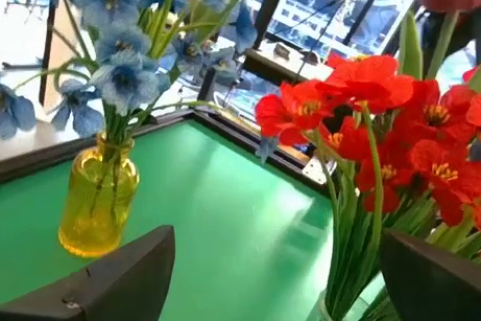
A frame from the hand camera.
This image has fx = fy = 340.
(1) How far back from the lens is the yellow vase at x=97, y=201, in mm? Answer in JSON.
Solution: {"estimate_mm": 319}
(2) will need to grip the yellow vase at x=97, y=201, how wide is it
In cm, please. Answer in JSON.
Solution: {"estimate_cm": 6.1}
